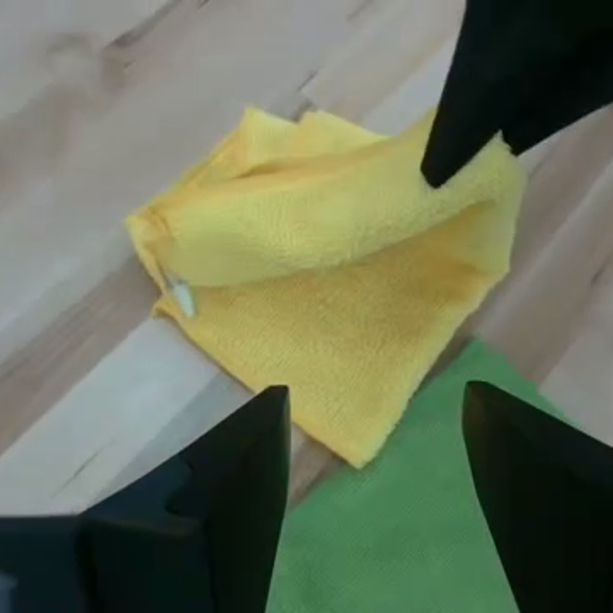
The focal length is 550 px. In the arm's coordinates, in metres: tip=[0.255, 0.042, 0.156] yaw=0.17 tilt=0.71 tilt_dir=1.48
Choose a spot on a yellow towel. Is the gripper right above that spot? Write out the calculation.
Yellow towel: pixel (315, 326)
Going straight down, the gripper lands at: (274, 462)
Gap right in the picture ≈ 0.018 m
Gap up in the picture ≈ 0.066 m
Picture right, in the arm's axes = (cos(yaw), sin(yaw)) = (cos(0.17), sin(0.17)) = (0.986, 0.169)
Picture up, in the arm's axes = (-sin(yaw), cos(yaw)) = (-0.169, 0.986)
Move = gap right * picture right + gap up * picture up = 0.018 * (0.986, 0.169) + 0.066 * (-0.169, 0.986) = (0.007, 0.068) m
Target = tip + move = (0.255, 0.042) + (0.007, 0.068) = (0.262, 0.110) m
Length of the move = sqrt(0.007^2 + 0.068^2) = 0.068 m
Lined up (within 0.02 m)? 0.068 >= 0.02, so no
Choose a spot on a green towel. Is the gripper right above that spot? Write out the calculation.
Green towel: pixel (389, 550)
Going straight down, the gripper lands at: (274, 462)
Gap right in the picture ≈ 0.055 m
Gap up in the picture ≈ -0.040 m
Picture right, in the arm's axes = (cos(yaw), sin(yaw)) = (cos(0.17), sin(0.17)) = (0.986, 0.169)
Picture up, in the arm's axes = (-sin(yaw), cos(yaw)) = (-0.169, 0.986)
Move = gap right * picture right + gap up * picture up = 0.055 * (0.986, 0.169) + (-0.040) * (-0.169, 0.986) = (0.061, -0.030) m
Target = tip + move = (0.255, 0.042) + (0.061, -0.030) = (0.316, 0.012) m
Length of the move = sqrt(0.061^2 + (-0.030)^2) = 0.068 m
Lined up (within 0.02 m)? 0.068 >= 0.02, so no
